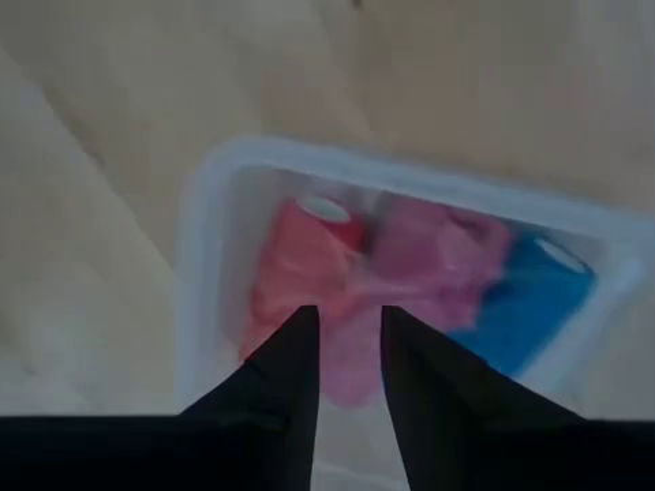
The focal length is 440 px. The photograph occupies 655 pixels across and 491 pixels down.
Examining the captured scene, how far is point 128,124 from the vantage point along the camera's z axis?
7.98 inches

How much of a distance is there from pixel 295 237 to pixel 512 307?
0.102m

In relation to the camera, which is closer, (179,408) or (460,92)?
(460,92)

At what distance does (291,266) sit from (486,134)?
10.2 cm

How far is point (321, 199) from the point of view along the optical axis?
0.203 m

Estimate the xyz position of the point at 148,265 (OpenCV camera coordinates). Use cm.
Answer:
(-10.0, 1.1, 24.3)

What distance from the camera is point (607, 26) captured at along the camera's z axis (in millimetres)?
169

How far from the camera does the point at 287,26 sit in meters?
0.177

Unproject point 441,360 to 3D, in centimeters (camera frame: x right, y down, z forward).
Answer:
(1.9, 1.9, 7.5)

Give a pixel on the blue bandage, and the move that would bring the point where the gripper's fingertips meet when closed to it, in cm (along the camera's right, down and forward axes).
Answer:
[527, 307], offset (8.4, 0.8, 9.1)

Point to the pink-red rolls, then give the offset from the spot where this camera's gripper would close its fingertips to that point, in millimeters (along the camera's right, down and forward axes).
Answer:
(337, 295), offset (-1, 3, 91)

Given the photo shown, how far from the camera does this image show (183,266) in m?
0.241

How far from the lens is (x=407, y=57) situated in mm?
180

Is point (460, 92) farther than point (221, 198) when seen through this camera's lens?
No

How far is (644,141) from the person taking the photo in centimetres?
18.9

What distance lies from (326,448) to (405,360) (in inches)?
10.12

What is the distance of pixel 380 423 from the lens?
0.292m

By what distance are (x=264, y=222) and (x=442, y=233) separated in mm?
87

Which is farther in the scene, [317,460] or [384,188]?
[317,460]
